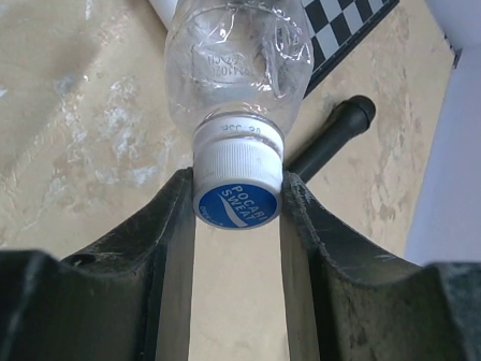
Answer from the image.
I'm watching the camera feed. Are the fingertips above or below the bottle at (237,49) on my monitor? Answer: Below.
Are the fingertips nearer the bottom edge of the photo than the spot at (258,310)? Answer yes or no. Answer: No.
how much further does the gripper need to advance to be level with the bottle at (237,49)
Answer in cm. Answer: Approx. 3.5 centimetres.
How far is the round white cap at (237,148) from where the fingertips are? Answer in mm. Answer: Approx. 21 millimetres.
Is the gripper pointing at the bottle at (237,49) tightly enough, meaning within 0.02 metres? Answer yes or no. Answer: No.
